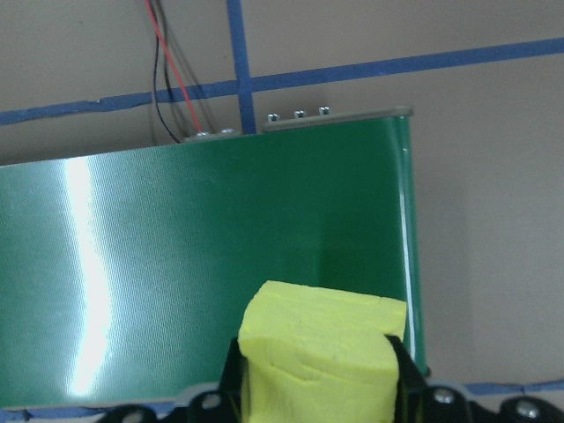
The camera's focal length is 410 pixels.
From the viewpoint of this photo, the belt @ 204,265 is 0.231m away.
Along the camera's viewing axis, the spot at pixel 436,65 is 0.273m out.
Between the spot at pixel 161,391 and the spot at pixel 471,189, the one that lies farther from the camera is the spot at pixel 471,189.
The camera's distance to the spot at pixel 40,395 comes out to 0.246m.
